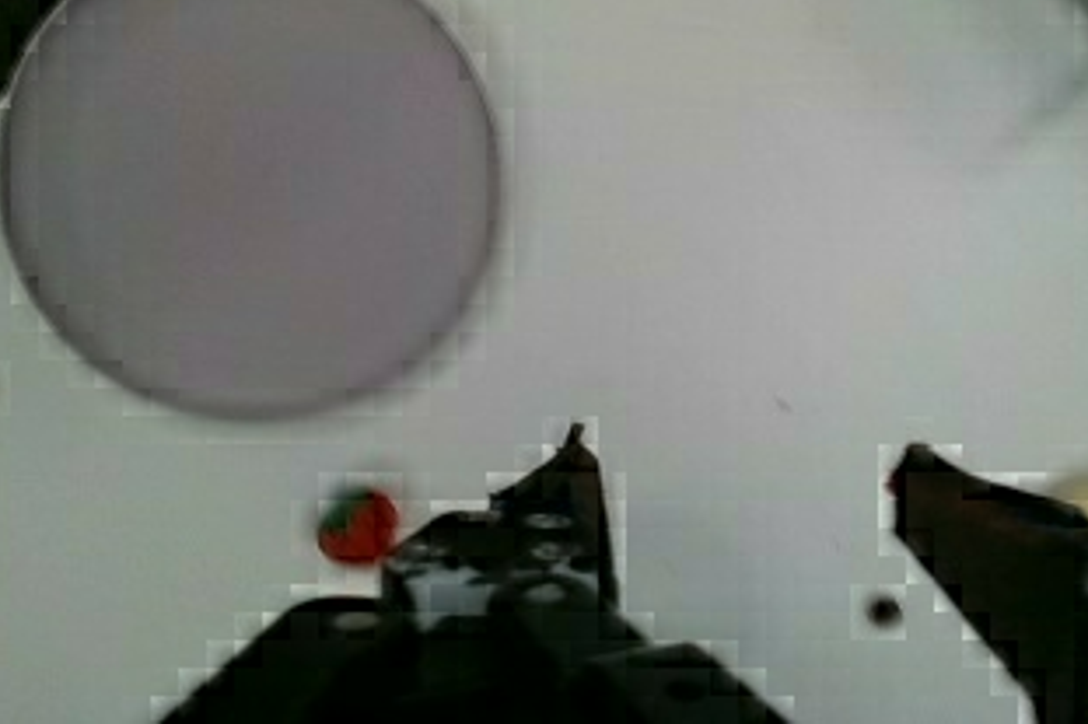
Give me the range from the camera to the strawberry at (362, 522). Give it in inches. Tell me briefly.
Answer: The camera is separated from the strawberry at (362, 522) by 21.3 in.
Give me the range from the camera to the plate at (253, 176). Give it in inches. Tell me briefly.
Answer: The camera is separated from the plate at (253, 176) by 20.9 in.
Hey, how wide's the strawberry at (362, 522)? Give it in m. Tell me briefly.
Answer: The strawberry at (362, 522) is roughly 0.040 m across.
